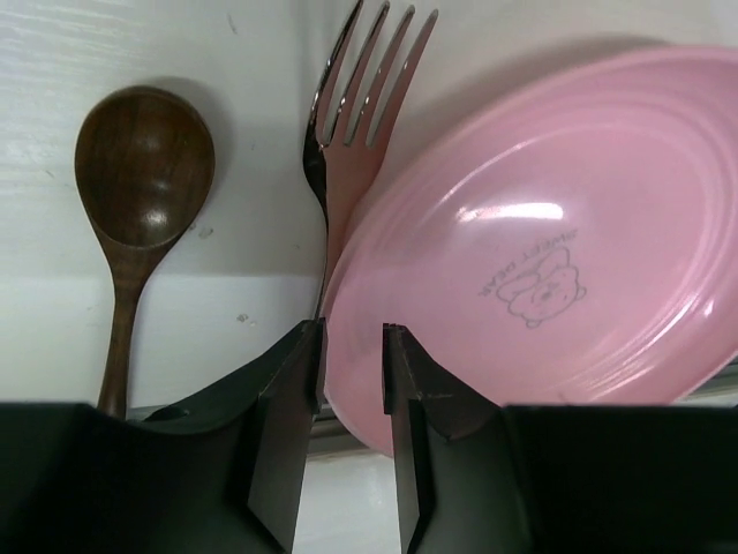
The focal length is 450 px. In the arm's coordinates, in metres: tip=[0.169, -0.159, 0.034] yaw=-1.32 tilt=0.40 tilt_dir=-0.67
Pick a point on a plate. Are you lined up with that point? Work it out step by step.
Plate: pixel (555, 248)
Going straight down, the gripper lands at: (339, 305)
Gap right in the image ≈ 0.092 m
Gap up in the image ≈ 0.002 m
Image right, in the arm's axes = (cos(yaw), sin(yaw)) = (cos(-1.32), sin(-1.32)) = (0.248, -0.969)
Image up, in the arm's axes = (-sin(yaw), cos(yaw)) = (0.969, 0.248)
Move = gap right × image right + gap up × image up = 0.092 × (0.248, -0.969) + 0.002 × (0.969, 0.248) = (0.025, -0.089) m
New position = tip + move = (0.169, -0.159) + (0.025, -0.089) = (0.194, -0.248) m
Distance to move = √(0.025² + (-0.089)²) = 0.092 m
Lined up (within 0.02 m)? 0.092 ≥ 0.02, so no
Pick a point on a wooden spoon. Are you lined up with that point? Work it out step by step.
Wooden spoon: pixel (144, 156)
Going straight down, the gripper lands at: (339, 305)
Gap right in the image ≈ -0.047 m
Gap up in the image ≈ 0.062 m
Image right, in the arm's axes = (cos(yaw), sin(yaw)) = (cos(-1.32), sin(-1.32)) = (0.248, -0.969)
Image up, in the arm's axes = (-sin(yaw), cos(yaw)) = (0.969, 0.248)
Move = gap right × image right + gap up × image up = -0.047 × (0.248, -0.969) + 0.062 × (0.969, 0.248) = (0.048, 0.061) m
New position = tip + move = (0.169, -0.159) + (0.048, 0.061) = (0.217, -0.098) m
Distance to move = √(0.048² + 0.061²) = 0.078 m
Lined up (within 0.02 m)? 0.078 ≥ 0.02, so no
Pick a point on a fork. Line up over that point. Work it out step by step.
Fork: pixel (344, 156)
Going straight down, the gripper lands at: (339, 305)
Gap right in the image ≈ 0.007 m
Gap up in the image ≈ 0.050 m
Image right, in the arm's axes = (cos(yaw), sin(yaw)) = (cos(-1.32), sin(-1.32)) = (0.248, -0.969)
Image up, in the arm's axes = (-sin(yaw), cos(yaw)) = (0.969, 0.248)
Move = gap right × image right + gap up × image up = 0.007 × (0.248, -0.969) + 0.050 × (0.969, 0.248) = (0.050, 0.006) m
New position = tip + move = (0.169, -0.159) + (0.050, 0.006) = (0.219, -0.153) m
Distance to move = √(0.050² + 0.006²) = 0.050 m
Lined up to begin with (within 0.02 m)? 0.050 ≥ 0.02, so no
